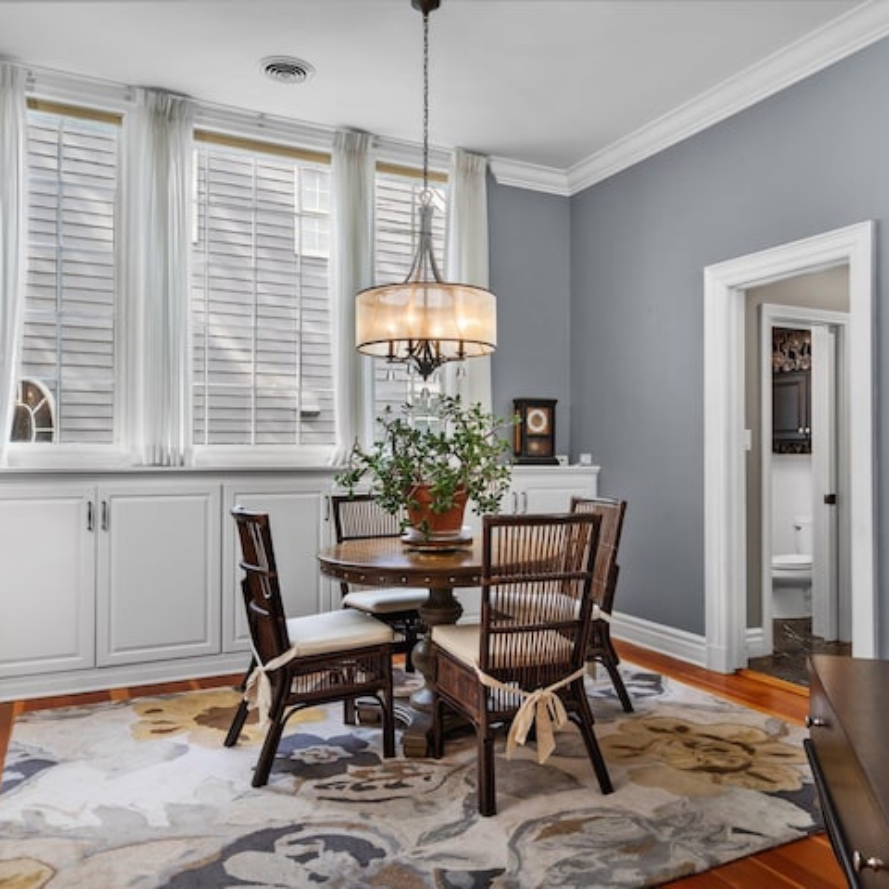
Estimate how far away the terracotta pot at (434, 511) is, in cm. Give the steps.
Edge pixels: (407, 511), (465, 511)
True span ~ 22.8 cm
Apparent span = 465 - 407 = 58 px
Focal length ~ 770 px
Distance from the camera = focal length * true span / apparent span = 770 * 22.8 / 58 = 302.7 cm
